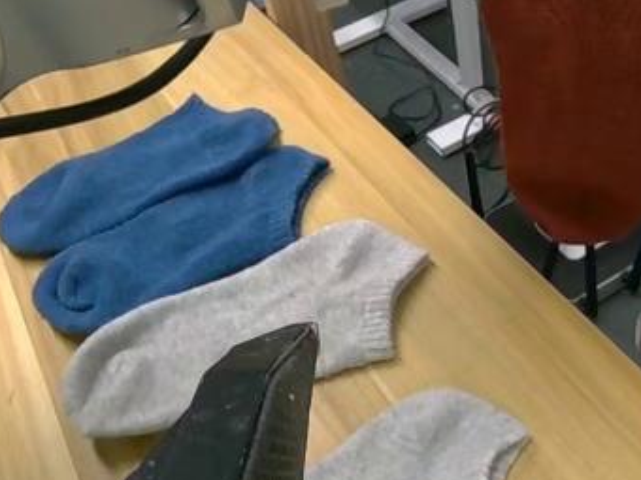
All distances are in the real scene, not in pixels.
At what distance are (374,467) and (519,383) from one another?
0.270 feet

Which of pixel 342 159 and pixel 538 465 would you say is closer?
pixel 538 465

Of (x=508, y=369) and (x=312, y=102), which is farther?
(x=312, y=102)

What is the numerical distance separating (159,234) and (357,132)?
0.15 m

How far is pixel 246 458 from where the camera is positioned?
6.9cm

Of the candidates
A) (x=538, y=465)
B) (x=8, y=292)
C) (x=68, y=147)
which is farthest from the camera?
(x=68, y=147)

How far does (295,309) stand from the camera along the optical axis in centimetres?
41.0

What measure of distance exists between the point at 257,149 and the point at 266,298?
4.80 inches

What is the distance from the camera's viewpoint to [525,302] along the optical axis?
0.39 m

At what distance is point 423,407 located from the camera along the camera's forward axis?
353mm

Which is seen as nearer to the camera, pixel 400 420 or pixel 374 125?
pixel 400 420

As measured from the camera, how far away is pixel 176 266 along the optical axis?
45.6cm

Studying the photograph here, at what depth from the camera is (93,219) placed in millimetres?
504

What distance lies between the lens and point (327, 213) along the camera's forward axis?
1.528 feet

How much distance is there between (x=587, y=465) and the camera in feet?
1.04

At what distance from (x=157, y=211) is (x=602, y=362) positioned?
0.962ft

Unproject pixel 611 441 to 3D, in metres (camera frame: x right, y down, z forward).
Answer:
(0.133, 0.093, 0.321)

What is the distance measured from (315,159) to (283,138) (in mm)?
48

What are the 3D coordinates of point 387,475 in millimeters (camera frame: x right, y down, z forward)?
(31, 108, 334)

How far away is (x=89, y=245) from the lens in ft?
1.58

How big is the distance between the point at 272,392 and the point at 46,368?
39.7 centimetres

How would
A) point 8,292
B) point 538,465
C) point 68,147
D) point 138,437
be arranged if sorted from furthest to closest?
1. point 68,147
2. point 8,292
3. point 138,437
4. point 538,465

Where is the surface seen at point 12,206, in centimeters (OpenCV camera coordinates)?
(-20.6, -2.2, 52.7)
